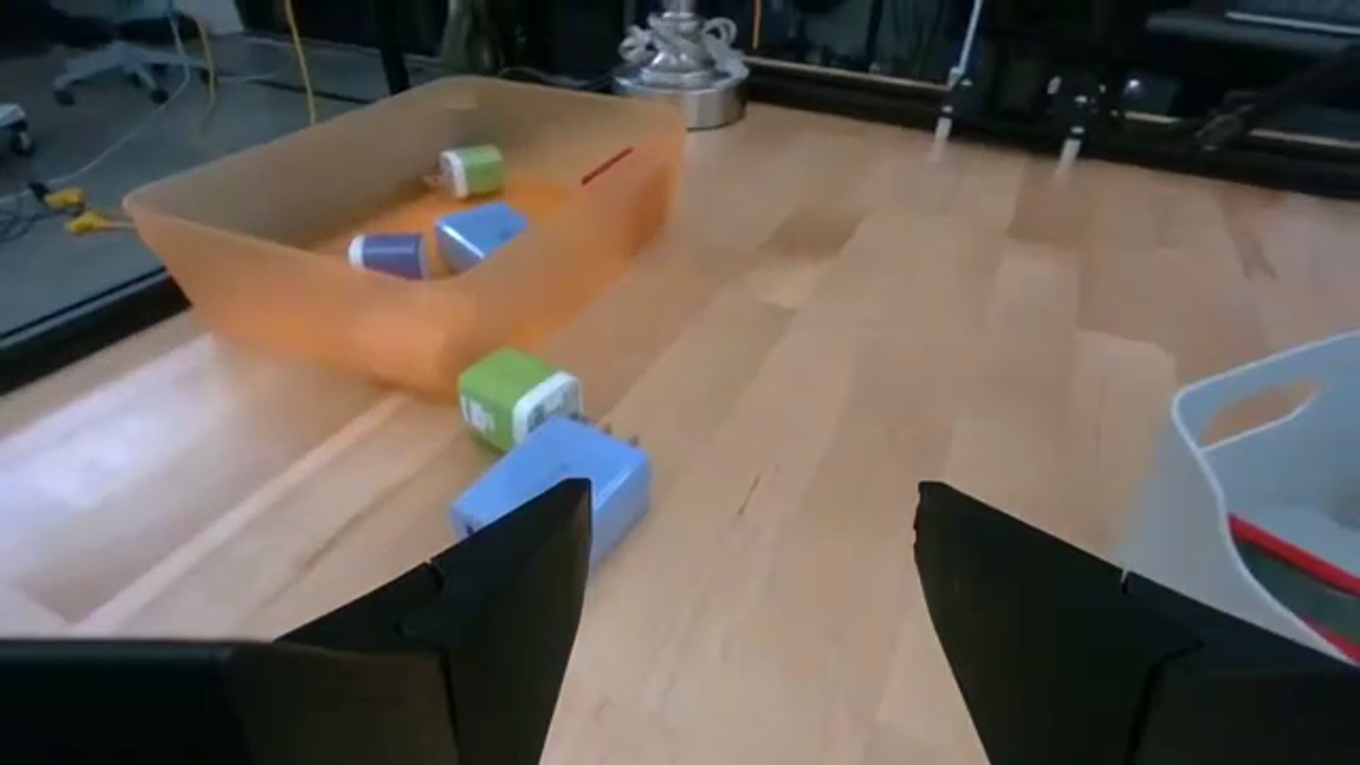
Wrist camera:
* **the green block near column 517, row 392 z distance from camera:** 10.5 inches
* **the green block near column 517, row 392 width, estimated:** 1.7 inches
